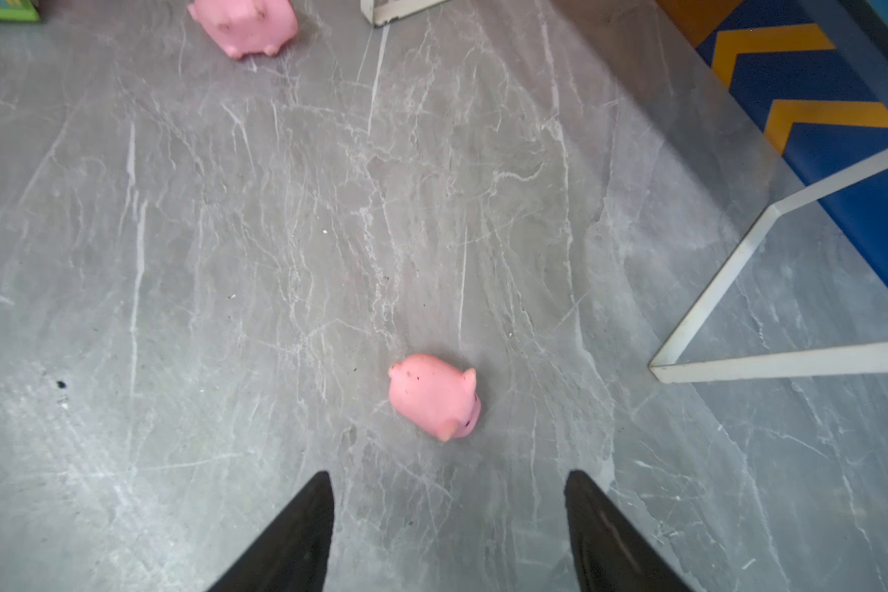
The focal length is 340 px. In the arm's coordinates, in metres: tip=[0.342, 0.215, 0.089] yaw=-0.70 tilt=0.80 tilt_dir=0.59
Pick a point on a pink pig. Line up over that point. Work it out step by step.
Pink pig: pixel (432, 396)
Spot straight below the gripper: (402, 451)
Error right in the image ≈ 0.008 m
Error up in the image ≈ 0.024 m
Image right, in the arm's axes = (cos(yaw), sin(yaw)) = (cos(-0.70), sin(-0.70)) = (0.765, -0.644)
Image up, in the arm's axes = (-sin(yaw), cos(yaw)) = (0.644, 0.765)
Move = error right * image right + error up * image up = 0.008 * (0.765, -0.644) + 0.024 * (0.644, 0.765) = (0.022, 0.013) m
Target = tip + move = (0.342, 0.215) + (0.022, 0.013) = (0.364, 0.228) m
Distance to move = sqrt(0.022^2 + 0.013^2) = 0.026 m
Lined up to begin with (within 0.02 m)? 0.026 >= 0.02, so no
